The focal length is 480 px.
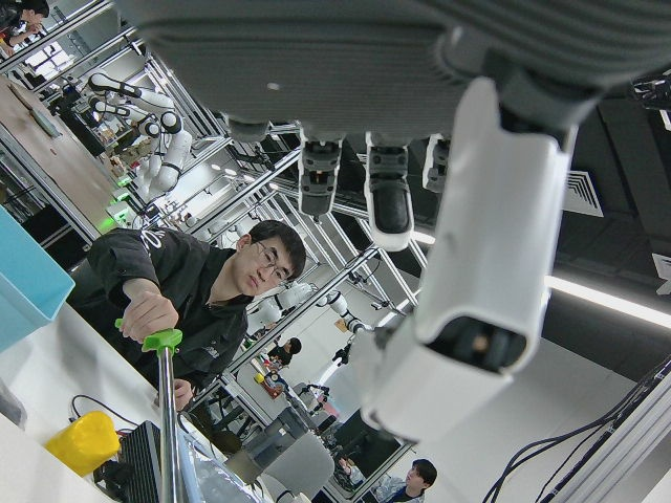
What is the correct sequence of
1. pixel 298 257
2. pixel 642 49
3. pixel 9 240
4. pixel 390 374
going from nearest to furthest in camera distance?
1. pixel 642 49
2. pixel 390 374
3. pixel 9 240
4. pixel 298 257

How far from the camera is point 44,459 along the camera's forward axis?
0.45m

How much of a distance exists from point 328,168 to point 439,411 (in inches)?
6.28

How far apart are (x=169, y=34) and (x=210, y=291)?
1.36 meters

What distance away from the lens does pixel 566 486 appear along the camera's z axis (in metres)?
0.76

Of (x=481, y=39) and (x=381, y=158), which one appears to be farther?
(x=381, y=158)

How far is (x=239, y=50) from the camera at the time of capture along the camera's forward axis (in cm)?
8.5

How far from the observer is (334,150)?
0.22 m

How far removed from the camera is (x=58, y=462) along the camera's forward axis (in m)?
0.47

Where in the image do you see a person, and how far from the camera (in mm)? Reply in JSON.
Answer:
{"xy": [200, 304], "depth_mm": 1393}

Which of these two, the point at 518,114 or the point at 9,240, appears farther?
the point at 9,240

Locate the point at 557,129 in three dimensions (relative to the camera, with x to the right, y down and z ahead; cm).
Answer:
(3.8, -2.1, 8.4)

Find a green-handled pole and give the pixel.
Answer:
(164, 410)

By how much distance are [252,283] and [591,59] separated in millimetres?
1312

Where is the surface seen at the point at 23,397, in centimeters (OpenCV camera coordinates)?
(-43.1, 20.4, 66.4)

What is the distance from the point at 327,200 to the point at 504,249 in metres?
0.18

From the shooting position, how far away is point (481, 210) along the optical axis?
8.5 cm

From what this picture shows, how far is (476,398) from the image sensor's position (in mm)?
93

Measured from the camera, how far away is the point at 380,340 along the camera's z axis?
104mm
